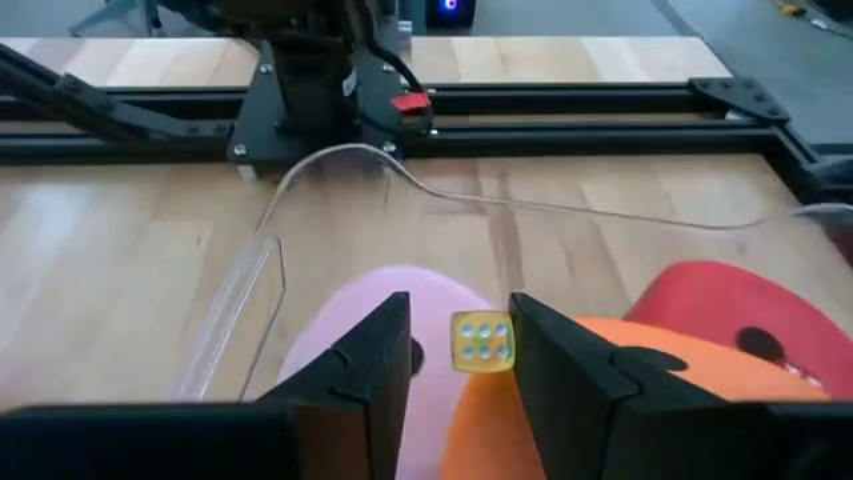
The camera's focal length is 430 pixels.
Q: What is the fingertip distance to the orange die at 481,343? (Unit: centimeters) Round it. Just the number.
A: 1
